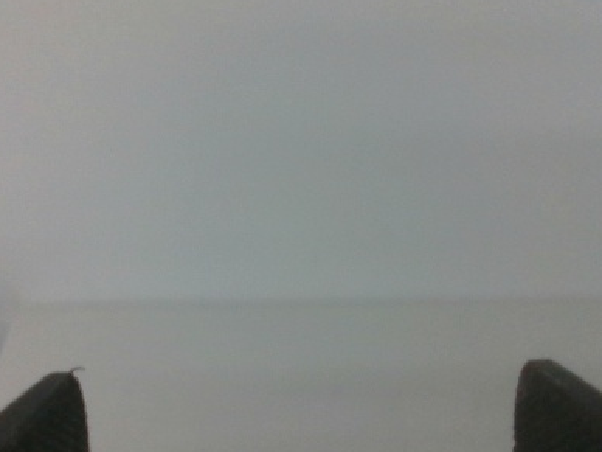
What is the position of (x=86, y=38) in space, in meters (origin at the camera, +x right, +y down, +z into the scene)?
(-0.164, -0.143, 0.535)

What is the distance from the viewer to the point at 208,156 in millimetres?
590

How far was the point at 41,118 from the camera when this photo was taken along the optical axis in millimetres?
563

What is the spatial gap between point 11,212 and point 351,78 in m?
0.312

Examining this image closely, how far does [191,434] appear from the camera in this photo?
1.762 ft

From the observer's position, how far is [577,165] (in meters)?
0.625

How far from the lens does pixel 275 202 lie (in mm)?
619

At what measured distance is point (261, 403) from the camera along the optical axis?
0.566 m

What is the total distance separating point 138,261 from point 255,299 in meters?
0.116

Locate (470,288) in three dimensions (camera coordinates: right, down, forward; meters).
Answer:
(0.164, 0.060, 0.685)

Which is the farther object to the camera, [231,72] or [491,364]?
[491,364]

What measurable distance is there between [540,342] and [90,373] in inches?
15.65

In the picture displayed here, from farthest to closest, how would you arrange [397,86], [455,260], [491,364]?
1. [455,260]
2. [491,364]
3. [397,86]

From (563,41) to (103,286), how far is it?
45.0 cm

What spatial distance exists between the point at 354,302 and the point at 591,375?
0.707ft

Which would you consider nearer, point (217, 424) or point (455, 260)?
point (217, 424)

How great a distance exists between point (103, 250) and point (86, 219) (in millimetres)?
35

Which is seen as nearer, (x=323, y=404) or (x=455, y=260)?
(x=323, y=404)

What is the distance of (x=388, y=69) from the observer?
564 millimetres

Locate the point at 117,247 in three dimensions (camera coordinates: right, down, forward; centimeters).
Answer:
(-16.6, 2.0, 63.1)

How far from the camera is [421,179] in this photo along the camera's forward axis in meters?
0.617

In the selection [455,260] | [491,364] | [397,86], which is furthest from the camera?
[455,260]

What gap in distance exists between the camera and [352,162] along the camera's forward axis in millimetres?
604
